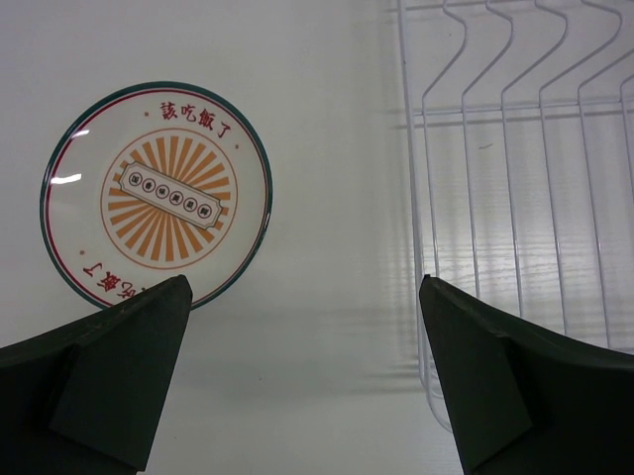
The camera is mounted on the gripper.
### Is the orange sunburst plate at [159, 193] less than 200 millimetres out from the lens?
no

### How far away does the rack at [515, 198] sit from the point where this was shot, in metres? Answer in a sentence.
The camera is separated from the rack at [515, 198] by 0.316 metres.

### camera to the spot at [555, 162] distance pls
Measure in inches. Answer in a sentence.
The spot at [555, 162] lies at roughly 12.5 inches from the camera.

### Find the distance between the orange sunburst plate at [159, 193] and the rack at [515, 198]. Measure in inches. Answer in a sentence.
The vector from the orange sunburst plate at [159, 193] to the rack at [515, 198] has a length of 11.8 inches.

